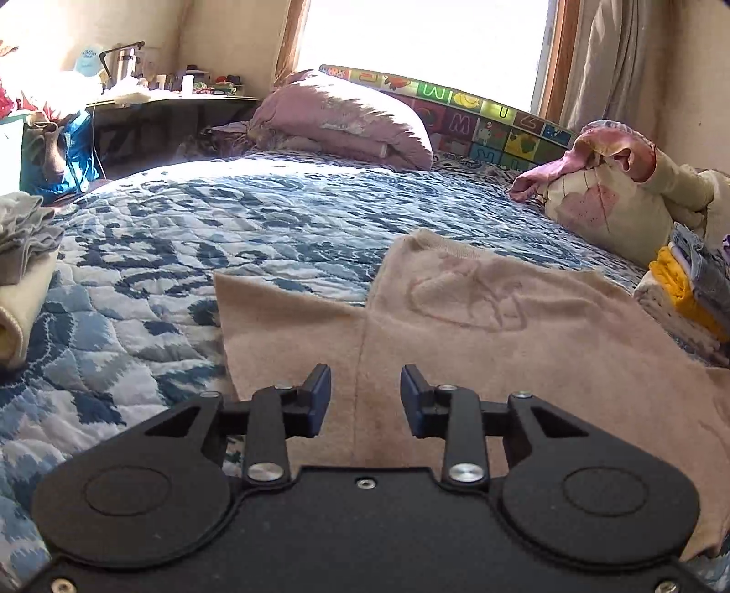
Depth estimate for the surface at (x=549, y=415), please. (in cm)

I'd estimate 8.1 centimeters.

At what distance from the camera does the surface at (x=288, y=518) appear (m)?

Approximately 0.048 meters.

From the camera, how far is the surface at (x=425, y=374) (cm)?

21.7 centimeters.

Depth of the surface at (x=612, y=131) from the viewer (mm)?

I'd estimate 692 millimeters.

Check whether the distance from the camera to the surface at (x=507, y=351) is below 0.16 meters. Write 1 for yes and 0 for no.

0

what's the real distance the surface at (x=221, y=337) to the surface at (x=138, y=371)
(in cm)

Roughly 6.7 centimeters in a straight line.

